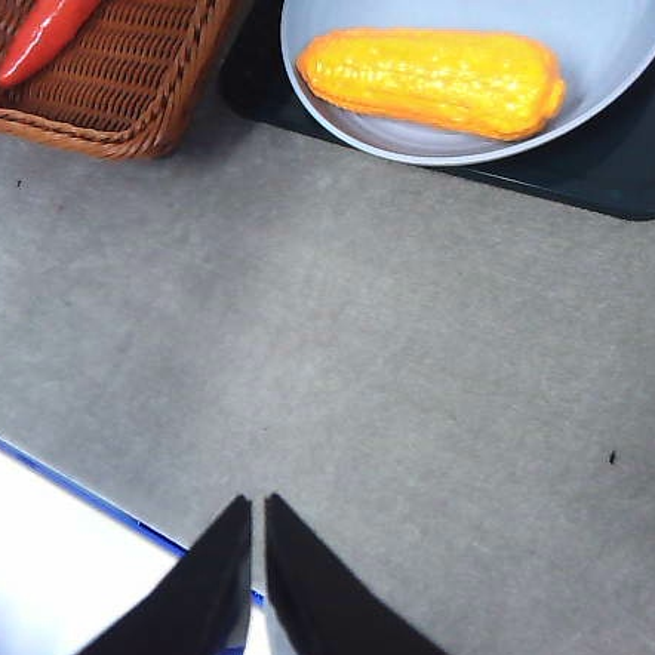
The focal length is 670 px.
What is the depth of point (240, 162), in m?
0.40
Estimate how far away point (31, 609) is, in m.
0.36
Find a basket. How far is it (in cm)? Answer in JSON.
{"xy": [117, 89], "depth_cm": 42.0}
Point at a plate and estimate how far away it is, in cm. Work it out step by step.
Position in the image: (629, 45)
Endpoints: (291, 83), (632, 83)
Size in pixels = 632 - 291 = 341 px
Physical size ~ 16.4 cm
Depth = focal length * physical size / size in pixels = 670 * 16.4 / 341 = 32.2 cm
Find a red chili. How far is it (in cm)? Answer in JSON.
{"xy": [43, 37], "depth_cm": 43.2}
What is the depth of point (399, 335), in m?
0.34
